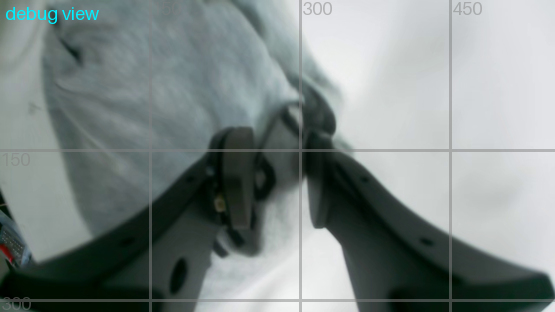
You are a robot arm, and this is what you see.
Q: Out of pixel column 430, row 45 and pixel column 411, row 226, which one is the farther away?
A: pixel column 430, row 45
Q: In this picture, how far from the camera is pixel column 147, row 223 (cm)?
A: about 6.2 cm
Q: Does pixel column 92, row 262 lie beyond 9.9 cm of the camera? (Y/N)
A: N
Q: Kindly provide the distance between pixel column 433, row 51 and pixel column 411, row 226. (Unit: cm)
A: about 16.4 cm
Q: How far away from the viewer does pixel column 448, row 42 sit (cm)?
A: about 16.8 cm
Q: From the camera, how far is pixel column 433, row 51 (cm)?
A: about 16.9 cm
